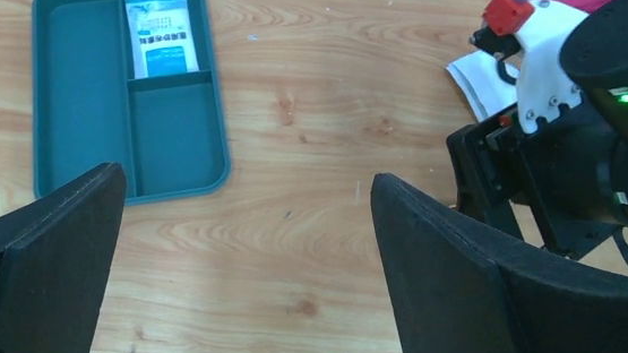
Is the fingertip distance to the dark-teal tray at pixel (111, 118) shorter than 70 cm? yes
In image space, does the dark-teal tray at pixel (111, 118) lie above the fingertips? yes
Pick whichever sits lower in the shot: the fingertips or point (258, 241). point (258, 241)
